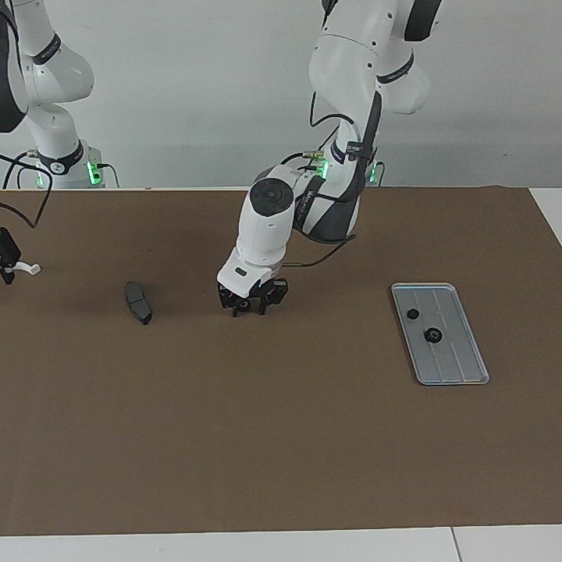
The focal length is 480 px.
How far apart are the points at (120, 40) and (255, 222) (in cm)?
111.9
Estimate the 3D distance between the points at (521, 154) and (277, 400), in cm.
178.4
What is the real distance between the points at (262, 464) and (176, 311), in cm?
35.6
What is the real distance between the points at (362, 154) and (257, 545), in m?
0.656
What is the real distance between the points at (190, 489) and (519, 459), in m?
0.589
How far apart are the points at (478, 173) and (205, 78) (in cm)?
129.4
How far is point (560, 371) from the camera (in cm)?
96.3
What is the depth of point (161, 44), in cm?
156.6
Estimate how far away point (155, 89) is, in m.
1.698
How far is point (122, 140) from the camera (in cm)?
186.8
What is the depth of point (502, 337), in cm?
100.4
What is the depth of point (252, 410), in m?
0.900
